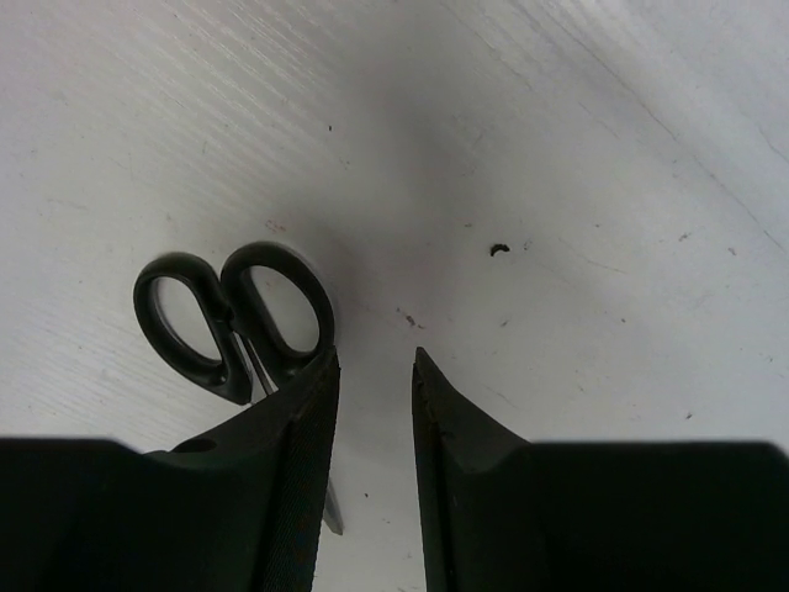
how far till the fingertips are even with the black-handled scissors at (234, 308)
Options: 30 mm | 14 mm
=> 14 mm
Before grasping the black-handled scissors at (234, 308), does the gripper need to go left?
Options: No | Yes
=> Yes
